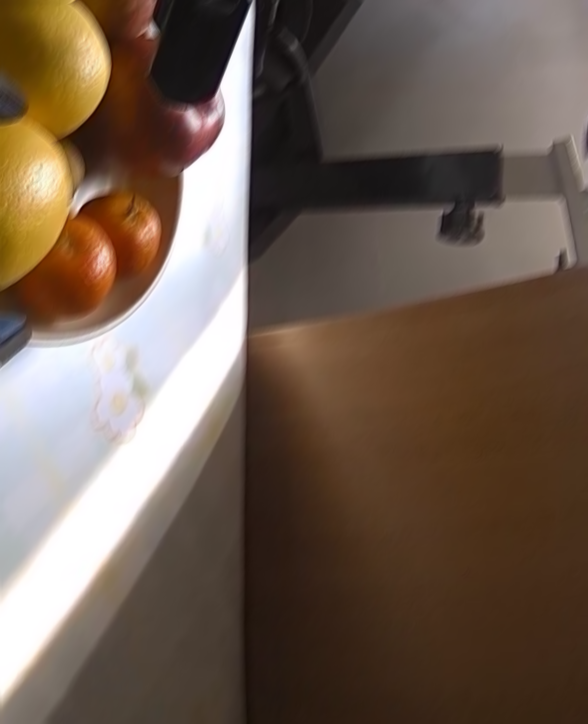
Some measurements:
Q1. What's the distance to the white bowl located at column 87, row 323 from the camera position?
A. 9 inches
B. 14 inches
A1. A

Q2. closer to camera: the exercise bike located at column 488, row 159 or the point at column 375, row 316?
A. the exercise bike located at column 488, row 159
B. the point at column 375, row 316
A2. B

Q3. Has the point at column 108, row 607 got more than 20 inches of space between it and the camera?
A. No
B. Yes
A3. A

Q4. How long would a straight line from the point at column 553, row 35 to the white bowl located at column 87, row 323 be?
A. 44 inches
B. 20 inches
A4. A

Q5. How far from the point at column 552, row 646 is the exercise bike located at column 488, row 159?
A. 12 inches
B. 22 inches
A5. B

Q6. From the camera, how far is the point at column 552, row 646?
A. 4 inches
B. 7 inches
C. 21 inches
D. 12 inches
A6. D

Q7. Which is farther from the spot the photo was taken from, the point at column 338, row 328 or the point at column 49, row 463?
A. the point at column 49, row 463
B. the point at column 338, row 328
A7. B

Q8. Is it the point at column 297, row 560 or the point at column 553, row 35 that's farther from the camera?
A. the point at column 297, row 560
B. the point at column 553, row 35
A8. B

